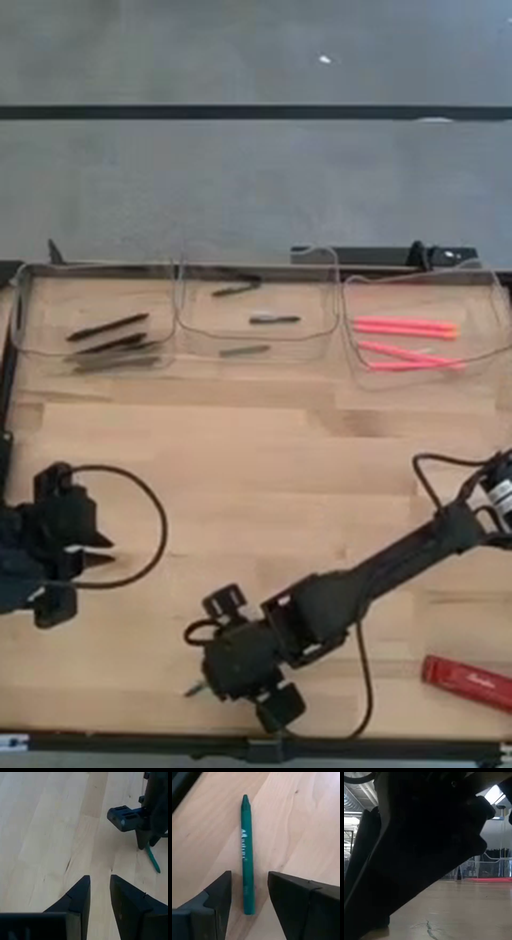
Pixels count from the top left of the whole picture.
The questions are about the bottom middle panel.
For the green paper-wrapped crayon at (247,860), what's the left/right correction for the gripper (cm)?

left: 0.3 centimetres

How far is the green paper-wrapped crayon at (247,860) from the tool's pointing line, up or down, in the wrist camera image (cm)?

up: 1.6 centimetres

